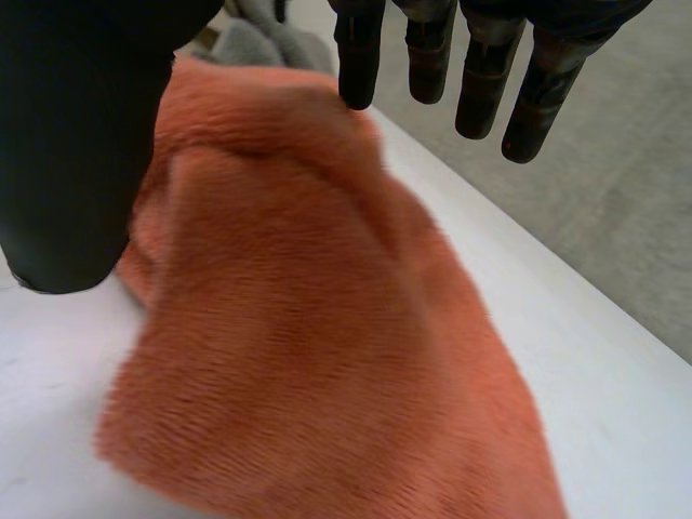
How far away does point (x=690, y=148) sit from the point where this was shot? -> about 53.4 centimeters
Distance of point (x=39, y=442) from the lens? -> about 14.8 centimeters
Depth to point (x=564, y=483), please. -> about 23.4 centimeters
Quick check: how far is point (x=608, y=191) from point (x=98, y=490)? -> about 66.9 centimeters
